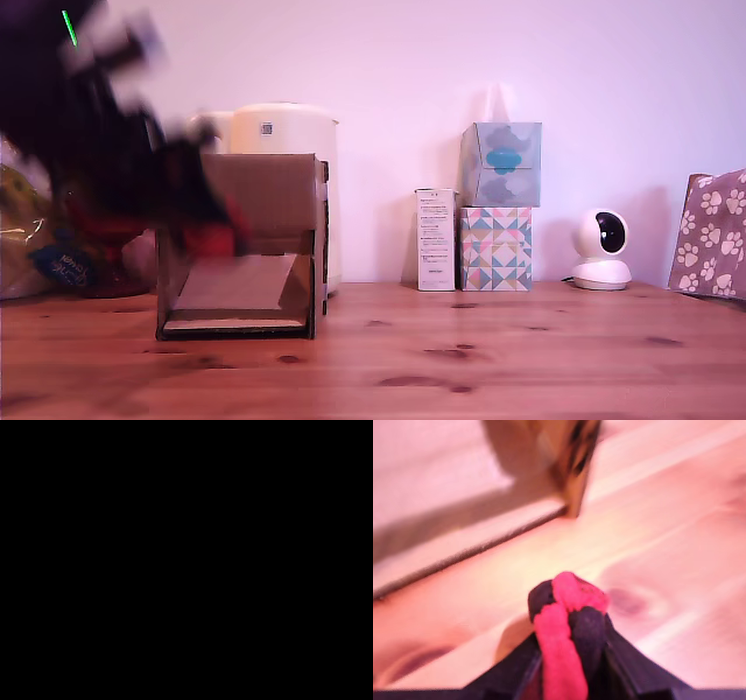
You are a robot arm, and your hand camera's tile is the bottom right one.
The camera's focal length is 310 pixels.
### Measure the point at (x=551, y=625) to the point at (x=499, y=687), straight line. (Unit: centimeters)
~2.5 centimeters.

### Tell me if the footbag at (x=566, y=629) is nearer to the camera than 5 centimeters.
Nope.

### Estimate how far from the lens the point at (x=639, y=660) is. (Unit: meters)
~0.091 meters.

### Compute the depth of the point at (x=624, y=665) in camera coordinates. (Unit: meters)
~0.088 meters.

